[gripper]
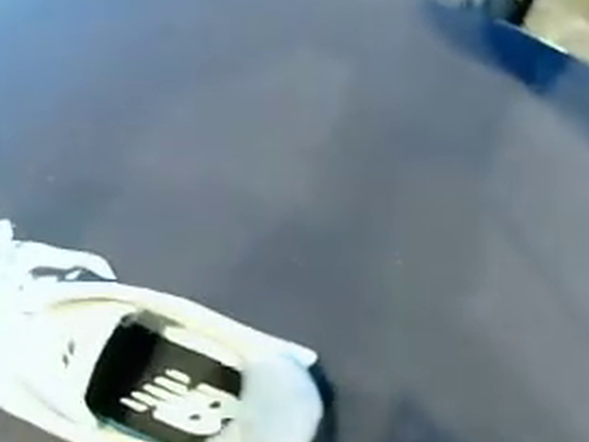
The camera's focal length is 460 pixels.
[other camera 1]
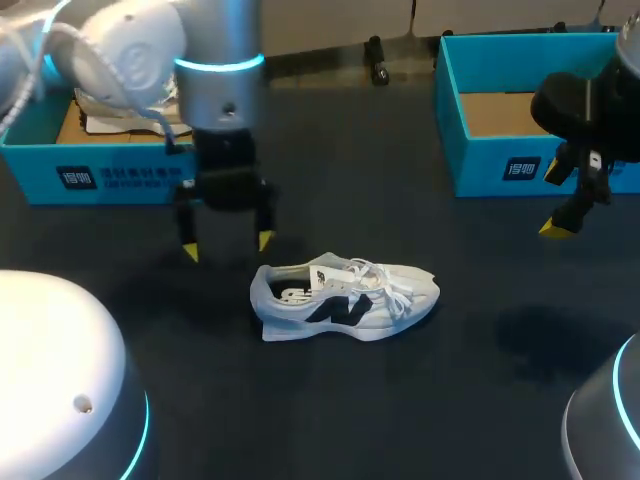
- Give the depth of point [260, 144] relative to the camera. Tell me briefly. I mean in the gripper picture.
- I'd estimate 328 mm.
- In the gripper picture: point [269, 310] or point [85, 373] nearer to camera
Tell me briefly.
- It's point [85, 373].
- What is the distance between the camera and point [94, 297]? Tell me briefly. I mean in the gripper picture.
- Point [94, 297] sits about 187 mm away.
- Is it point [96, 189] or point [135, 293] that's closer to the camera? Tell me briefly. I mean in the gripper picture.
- Point [135, 293] is closer.
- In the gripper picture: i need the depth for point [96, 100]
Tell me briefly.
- 360 mm from the camera.
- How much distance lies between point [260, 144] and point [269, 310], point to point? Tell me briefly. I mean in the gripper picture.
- It's about 122 mm.
